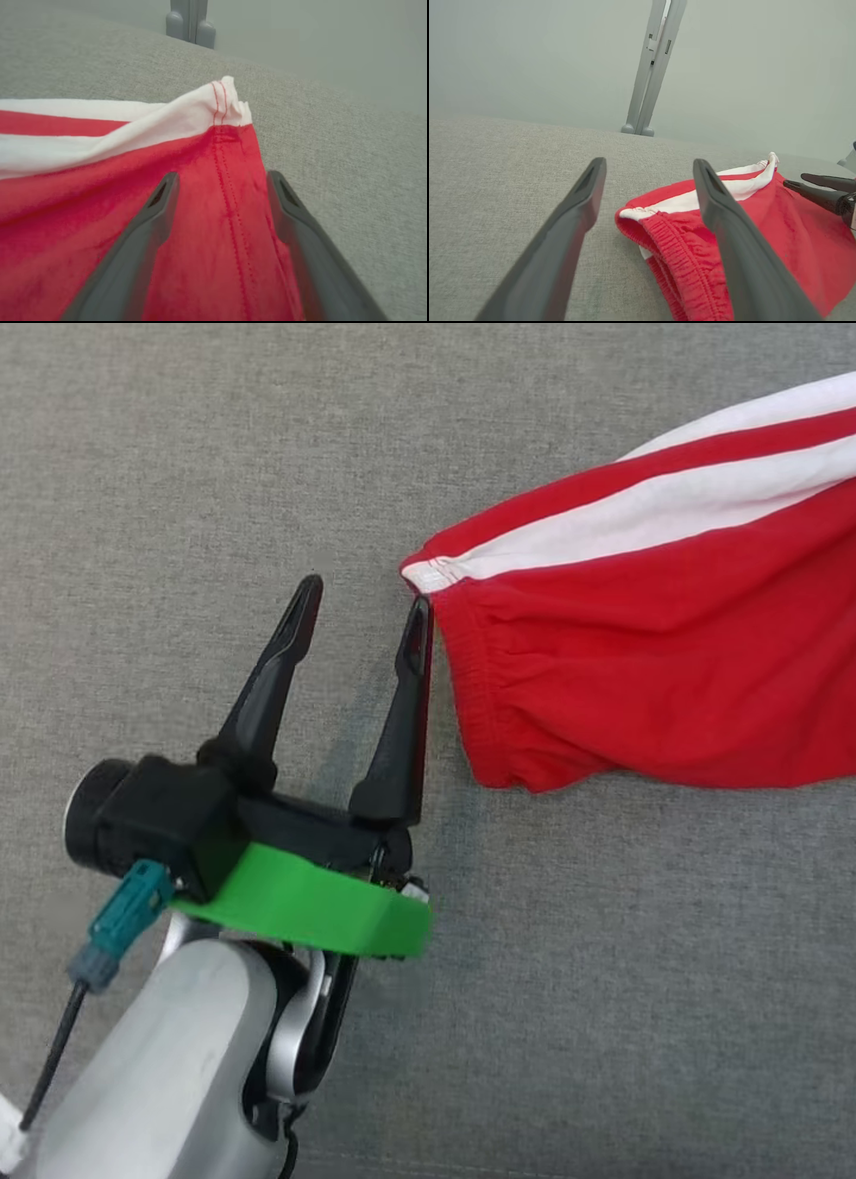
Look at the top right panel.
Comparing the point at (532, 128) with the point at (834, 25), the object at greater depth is the point at (834, 25).
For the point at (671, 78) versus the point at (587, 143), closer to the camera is the point at (587, 143).
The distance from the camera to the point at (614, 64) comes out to 0.572 metres.
